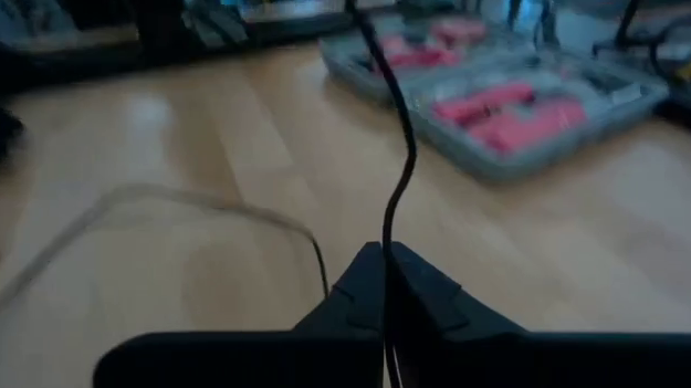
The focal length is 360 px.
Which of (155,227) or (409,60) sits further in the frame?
(409,60)

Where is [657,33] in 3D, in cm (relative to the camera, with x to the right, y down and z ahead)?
(186.0, -95.6, 210.4)

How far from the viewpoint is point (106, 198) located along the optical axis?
0.24 metres

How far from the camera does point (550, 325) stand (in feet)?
0.53

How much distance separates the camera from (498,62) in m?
0.34

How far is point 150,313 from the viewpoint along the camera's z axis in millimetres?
172

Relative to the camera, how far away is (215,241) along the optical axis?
0.21m

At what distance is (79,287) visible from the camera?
0.18m

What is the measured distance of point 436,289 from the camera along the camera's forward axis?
2.89 inches

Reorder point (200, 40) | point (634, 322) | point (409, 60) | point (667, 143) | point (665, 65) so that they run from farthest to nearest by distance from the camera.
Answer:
point (665, 65), point (200, 40), point (409, 60), point (667, 143), point (634, 322)

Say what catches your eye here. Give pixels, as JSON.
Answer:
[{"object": "wire", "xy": [411, 153]}]

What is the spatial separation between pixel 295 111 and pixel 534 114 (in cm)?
19.3

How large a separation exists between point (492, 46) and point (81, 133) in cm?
39.6

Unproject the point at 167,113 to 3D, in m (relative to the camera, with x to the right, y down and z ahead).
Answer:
(-0.159, -0.072, 0.323)

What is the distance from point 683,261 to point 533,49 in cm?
25.2

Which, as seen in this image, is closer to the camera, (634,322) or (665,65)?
(634,322)

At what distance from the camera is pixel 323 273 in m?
0.19

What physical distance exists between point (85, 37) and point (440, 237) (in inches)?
20.70
